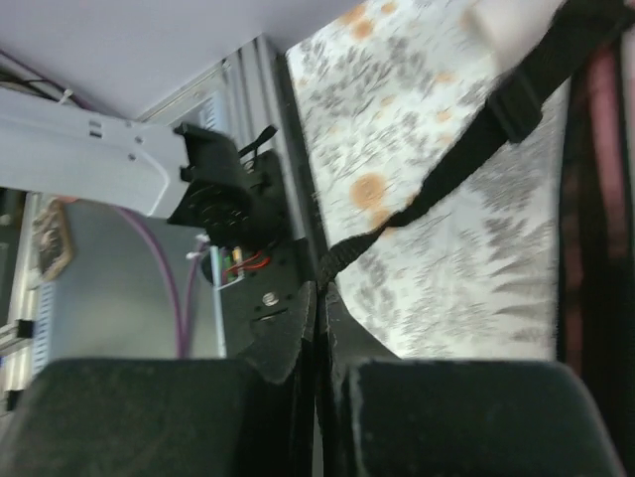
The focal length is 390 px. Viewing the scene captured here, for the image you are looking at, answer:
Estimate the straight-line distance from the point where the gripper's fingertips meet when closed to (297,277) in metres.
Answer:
0.259

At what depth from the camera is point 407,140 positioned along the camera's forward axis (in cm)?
40.0

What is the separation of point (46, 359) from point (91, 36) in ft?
1.563

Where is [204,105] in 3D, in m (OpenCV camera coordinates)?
(-0.175, -0.205, 0.579)

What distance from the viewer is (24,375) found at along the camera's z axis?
605 mm

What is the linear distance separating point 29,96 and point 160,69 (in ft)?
1.237

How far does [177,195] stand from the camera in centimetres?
31.2

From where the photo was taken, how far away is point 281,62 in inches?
21.25

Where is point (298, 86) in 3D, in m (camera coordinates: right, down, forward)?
(-0.030, -0.201, 0.501)

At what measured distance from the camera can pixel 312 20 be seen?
54.0 cm

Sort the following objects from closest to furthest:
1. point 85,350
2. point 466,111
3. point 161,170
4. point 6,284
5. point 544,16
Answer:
1. point 161,170
2. point 544,16
3. point 466,111
4. point 85,350
5. point 6,284

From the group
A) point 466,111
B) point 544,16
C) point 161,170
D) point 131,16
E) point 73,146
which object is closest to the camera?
point 73,146

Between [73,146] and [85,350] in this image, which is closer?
[73,146]

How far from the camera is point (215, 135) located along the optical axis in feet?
1.147

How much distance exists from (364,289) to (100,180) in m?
0.240

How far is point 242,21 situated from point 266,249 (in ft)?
1.134

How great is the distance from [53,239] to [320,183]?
0.532m

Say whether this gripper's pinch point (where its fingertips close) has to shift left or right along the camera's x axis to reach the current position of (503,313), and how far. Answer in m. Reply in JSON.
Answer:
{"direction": "right", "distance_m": 0.148}

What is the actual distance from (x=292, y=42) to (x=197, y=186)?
13.69 inches

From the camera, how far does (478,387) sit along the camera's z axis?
0.032 m

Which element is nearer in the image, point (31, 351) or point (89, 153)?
point (89, 153)

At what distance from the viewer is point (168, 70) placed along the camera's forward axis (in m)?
0.591

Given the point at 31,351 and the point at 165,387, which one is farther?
the point at 31,351

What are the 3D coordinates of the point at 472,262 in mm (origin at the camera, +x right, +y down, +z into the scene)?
(130, 17, 334)

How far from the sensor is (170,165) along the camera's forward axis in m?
0.299

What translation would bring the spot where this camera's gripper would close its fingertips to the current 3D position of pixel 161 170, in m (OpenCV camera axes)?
(-0.120, -0.074, 0.144)

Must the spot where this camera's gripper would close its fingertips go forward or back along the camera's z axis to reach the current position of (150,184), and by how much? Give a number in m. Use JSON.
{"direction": "forward", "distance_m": 0.147}
